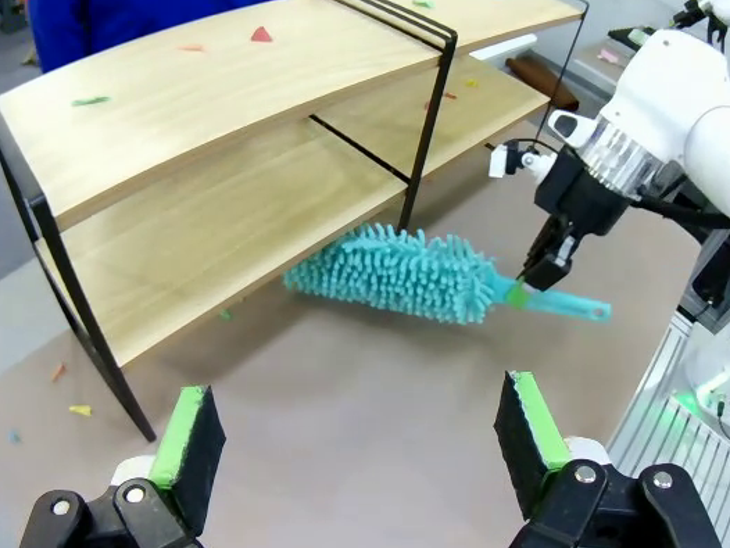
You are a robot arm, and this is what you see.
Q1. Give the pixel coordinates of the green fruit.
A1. not in view

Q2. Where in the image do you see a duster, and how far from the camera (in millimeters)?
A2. (x=400, y=274), 583 millimeters

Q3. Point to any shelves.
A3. (x=190, y=93)

